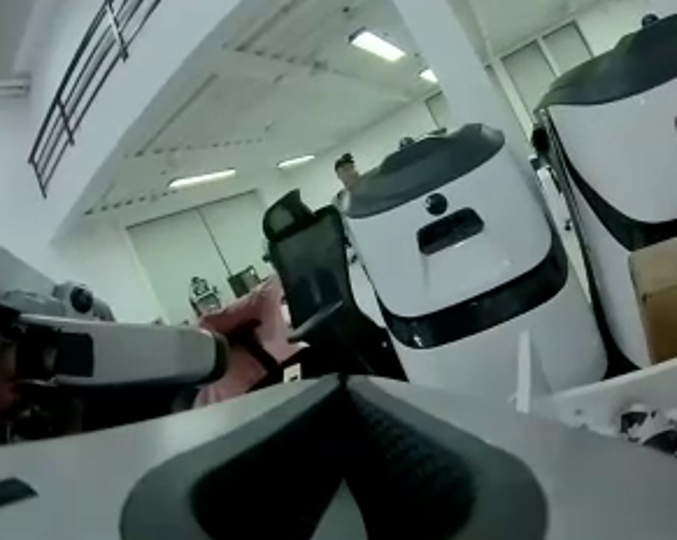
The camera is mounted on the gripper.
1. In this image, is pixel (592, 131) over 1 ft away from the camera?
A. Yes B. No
A
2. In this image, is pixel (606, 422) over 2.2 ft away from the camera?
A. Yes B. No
B
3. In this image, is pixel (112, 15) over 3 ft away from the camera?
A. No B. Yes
B
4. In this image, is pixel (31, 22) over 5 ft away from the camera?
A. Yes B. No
A
